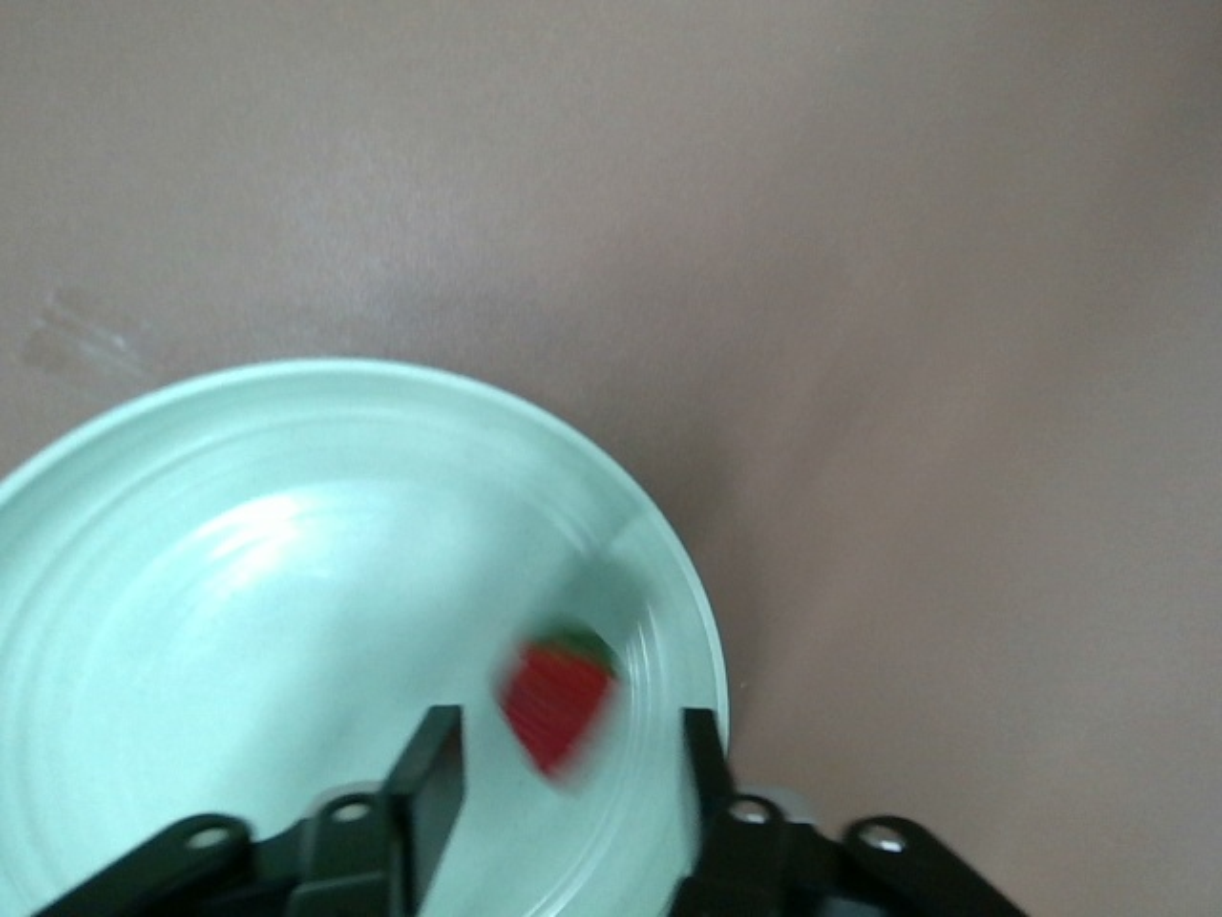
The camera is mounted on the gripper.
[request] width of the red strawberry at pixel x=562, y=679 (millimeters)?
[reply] Approximately 26 mm
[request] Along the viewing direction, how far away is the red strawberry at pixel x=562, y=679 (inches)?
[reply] Approximately 7.8 in
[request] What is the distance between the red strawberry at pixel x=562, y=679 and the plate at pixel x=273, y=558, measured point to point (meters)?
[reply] Approximately 0.082 m
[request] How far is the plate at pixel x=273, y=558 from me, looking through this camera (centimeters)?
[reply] Approximately 19.3 cm
